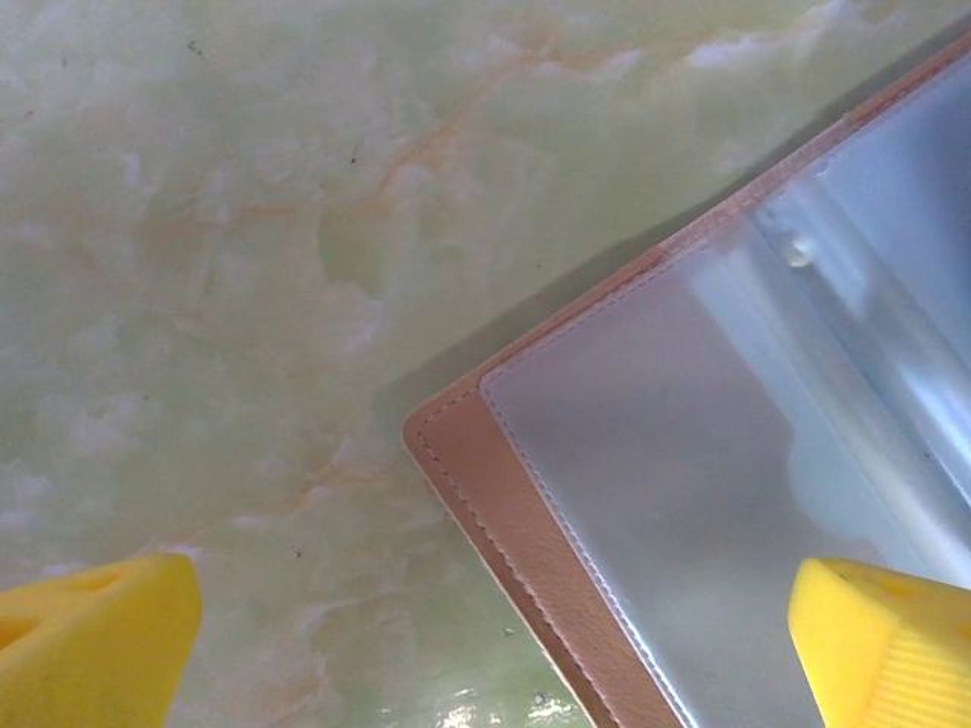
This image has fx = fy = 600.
Operator: Depth of the card holder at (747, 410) from the viewer? Answer in metres. Tell me briefly.
Robot: Looks like 0.112m.
Operator: To line the tool tip up with the card holder, do you move up or down in the image? Tell me briefly.
Robot: The gripper should go up.
